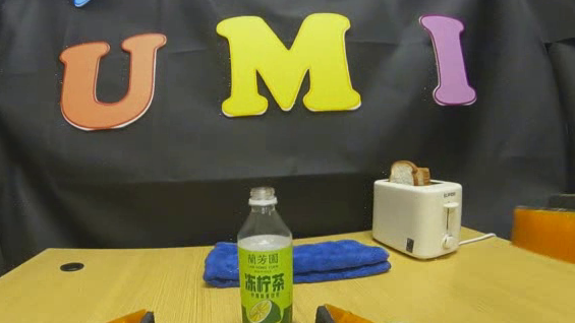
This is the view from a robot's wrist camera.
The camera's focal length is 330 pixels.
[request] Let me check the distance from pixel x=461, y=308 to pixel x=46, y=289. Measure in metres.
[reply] ~0.650 m
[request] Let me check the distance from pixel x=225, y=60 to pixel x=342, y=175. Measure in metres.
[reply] ~0.414 m
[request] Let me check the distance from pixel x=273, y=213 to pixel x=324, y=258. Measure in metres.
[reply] ~0.256 m
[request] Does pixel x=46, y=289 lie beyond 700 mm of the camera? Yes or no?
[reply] No.
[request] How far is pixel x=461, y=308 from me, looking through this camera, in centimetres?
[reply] It's 35.7 cm away.
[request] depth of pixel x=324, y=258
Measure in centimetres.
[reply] 53.1 cm, roughly.
